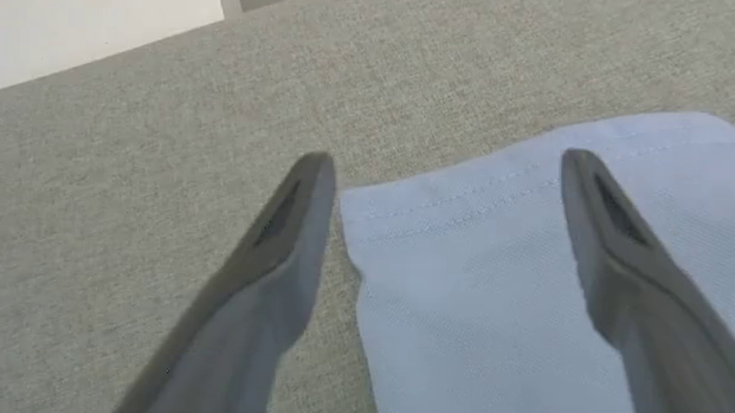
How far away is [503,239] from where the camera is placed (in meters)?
0.181

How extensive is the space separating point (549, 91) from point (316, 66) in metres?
0.093

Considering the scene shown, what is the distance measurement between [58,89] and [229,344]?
22.6 centimetres

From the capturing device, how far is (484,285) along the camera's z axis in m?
0.175

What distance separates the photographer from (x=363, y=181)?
0.199 metres

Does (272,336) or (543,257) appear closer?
(272,336)

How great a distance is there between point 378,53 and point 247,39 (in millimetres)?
59

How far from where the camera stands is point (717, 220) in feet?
0.560

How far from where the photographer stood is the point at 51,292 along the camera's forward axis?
0.653 feet

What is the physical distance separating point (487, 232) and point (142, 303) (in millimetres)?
110

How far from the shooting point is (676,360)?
0.218 ft

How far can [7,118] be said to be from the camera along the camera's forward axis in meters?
0.250

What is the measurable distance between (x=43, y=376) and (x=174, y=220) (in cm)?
5.8

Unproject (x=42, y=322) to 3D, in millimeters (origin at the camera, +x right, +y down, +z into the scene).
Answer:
(-101, 35, 195)

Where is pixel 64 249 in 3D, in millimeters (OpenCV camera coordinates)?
(-101, 13, 207)

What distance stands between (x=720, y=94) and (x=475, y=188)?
0.098 metres

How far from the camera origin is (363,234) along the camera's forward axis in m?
0.189

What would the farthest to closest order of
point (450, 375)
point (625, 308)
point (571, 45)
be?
point (571, 45), point (450, 375), point (625, 308)

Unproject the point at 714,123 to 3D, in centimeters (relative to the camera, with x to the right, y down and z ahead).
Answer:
(12.0, -2.8, 18.6)

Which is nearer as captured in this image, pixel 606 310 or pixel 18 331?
pixel 606 310

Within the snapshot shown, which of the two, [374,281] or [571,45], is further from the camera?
[571,45]

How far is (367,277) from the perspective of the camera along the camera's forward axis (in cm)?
18.2

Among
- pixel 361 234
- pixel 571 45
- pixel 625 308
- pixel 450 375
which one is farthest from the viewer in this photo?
pixel 571 45
